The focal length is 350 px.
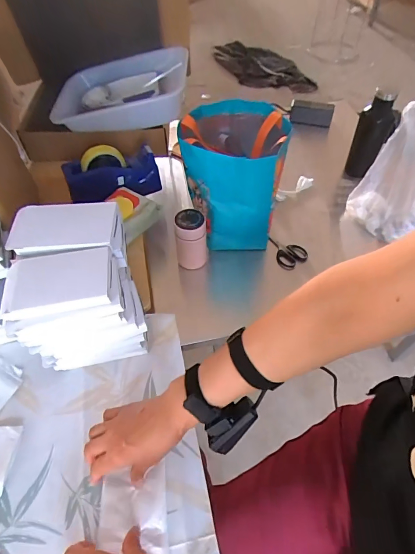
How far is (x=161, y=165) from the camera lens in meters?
1.015

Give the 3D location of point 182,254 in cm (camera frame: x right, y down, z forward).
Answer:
(-5.8, -5.3, 81.4)

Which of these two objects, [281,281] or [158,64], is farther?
[158,64]

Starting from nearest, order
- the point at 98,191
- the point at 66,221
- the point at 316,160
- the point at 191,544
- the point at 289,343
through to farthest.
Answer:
the point at 289,343
the point at 191,544
the point at 66,221
the point at 98,191
the point at 316,160

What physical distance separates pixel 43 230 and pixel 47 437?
32.2 cm

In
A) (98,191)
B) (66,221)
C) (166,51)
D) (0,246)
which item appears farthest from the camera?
(166,51)

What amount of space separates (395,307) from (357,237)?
0.573m

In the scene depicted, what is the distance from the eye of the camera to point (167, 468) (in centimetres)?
49.5

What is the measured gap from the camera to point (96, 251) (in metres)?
0.502

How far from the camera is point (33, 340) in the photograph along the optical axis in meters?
0.482

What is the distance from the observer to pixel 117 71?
1.155 metres

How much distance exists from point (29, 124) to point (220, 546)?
938 mm

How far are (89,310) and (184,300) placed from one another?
376 mm

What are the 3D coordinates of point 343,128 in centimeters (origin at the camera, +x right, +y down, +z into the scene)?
(46.8, -50.9, 120.1)

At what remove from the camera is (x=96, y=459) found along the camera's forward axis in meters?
0.453

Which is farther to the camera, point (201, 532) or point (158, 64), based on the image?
point (158, 64)

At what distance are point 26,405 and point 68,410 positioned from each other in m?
0.070

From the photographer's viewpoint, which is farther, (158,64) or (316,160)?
(316,160)

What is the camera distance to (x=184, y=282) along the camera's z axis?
2.685 feet

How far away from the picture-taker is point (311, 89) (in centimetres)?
253.1

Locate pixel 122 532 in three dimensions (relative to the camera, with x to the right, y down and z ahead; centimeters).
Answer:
(-10.8, 32.4, 44.3)

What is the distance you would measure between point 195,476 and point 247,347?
24.3 cm

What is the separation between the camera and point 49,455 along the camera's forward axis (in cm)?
50.3
